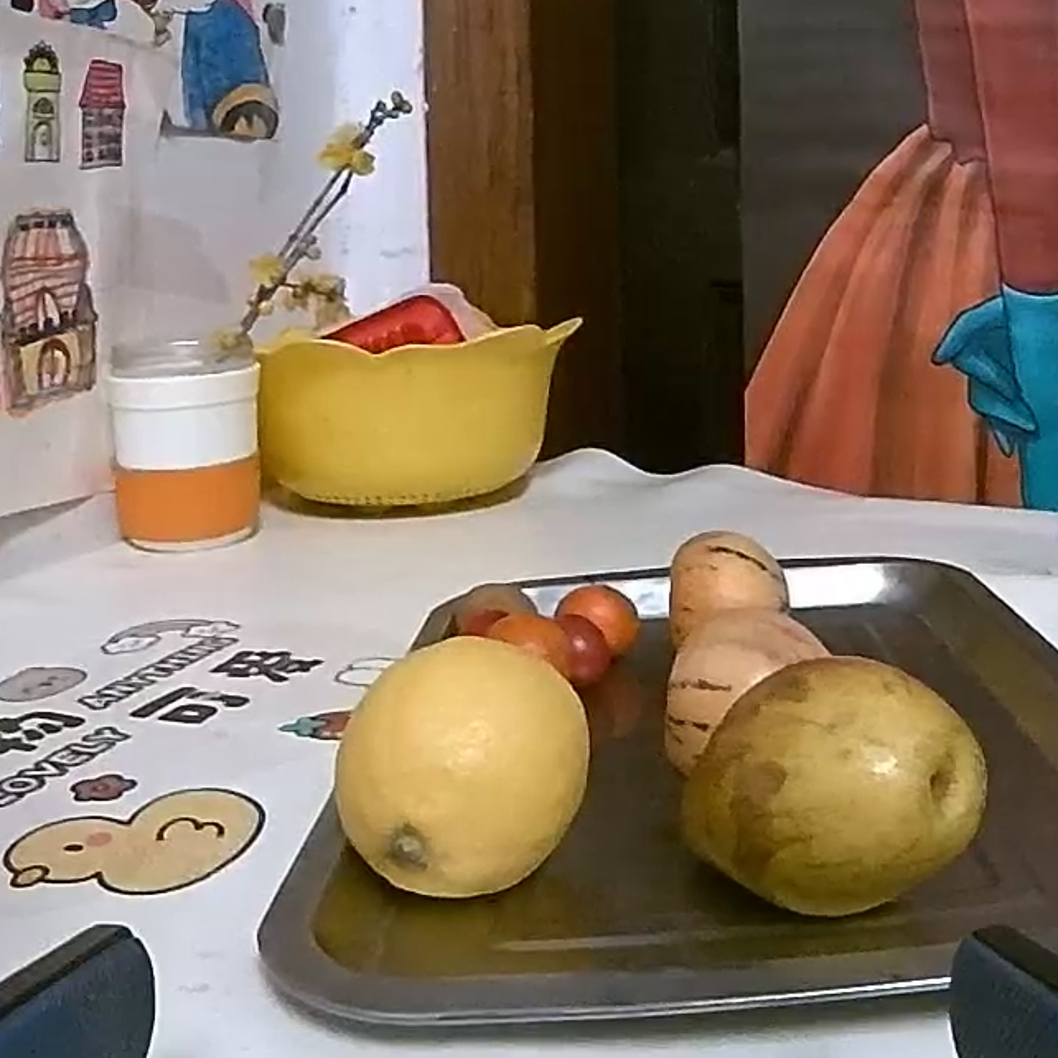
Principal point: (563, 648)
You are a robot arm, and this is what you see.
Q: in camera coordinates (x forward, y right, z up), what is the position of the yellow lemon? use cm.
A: [24.8, -1.7, -2.5]
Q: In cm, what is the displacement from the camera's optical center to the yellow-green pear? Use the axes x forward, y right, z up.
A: [21.7, 5.1, -2.6]
